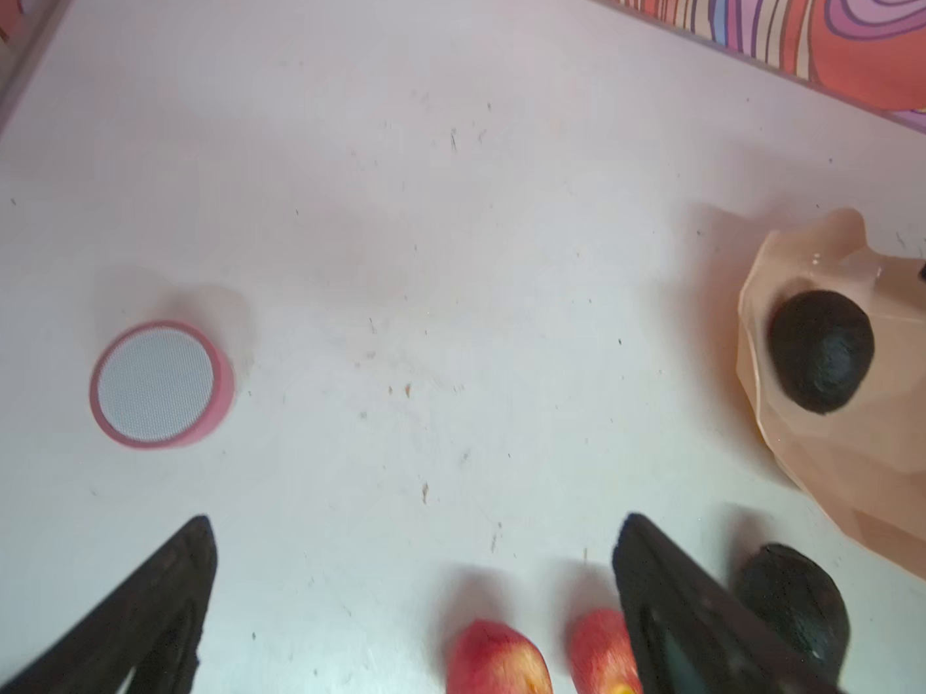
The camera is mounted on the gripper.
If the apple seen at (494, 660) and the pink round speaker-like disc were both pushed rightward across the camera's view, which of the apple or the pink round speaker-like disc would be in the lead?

The apple

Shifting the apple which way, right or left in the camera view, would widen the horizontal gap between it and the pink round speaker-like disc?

Right

